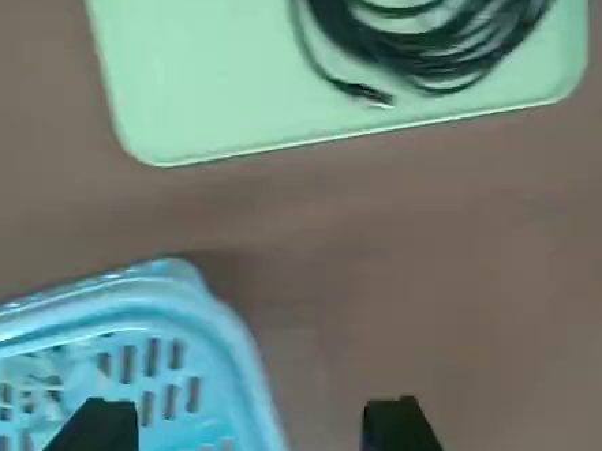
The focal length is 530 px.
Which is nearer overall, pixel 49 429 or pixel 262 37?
pixel 262 37

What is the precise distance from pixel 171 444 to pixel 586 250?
42.3cm

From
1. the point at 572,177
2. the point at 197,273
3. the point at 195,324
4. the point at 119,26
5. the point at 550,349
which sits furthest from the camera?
the point at 550,349

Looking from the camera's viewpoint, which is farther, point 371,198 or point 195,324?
point 371,198

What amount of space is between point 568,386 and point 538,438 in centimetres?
6.2

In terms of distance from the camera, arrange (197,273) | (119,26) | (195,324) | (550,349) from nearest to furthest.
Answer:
(195,324)
(119,26)
(197,273)
(550,349)

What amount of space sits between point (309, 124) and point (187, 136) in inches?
3.83

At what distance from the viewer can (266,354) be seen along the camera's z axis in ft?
1.535

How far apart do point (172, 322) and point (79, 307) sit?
0.046 metres

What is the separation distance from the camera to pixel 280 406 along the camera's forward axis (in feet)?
1.579

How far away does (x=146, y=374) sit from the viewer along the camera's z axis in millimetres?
456

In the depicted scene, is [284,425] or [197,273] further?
[284,425]

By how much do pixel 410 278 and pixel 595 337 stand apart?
205 mm

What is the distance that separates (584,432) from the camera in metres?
0.541

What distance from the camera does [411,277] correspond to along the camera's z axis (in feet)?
1.550

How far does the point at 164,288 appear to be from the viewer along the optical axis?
0.268 m

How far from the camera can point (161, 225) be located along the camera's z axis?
43.0 centimetres

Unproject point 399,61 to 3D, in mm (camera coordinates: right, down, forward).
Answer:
(76, -127, 415)

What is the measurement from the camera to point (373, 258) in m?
0.463

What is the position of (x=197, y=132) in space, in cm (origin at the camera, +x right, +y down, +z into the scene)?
(-8.2, -7.3, 41.7)

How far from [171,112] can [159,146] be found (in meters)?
0.028

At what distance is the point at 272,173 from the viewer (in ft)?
1.425

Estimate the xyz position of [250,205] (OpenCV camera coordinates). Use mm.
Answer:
(-42, -17, 437)
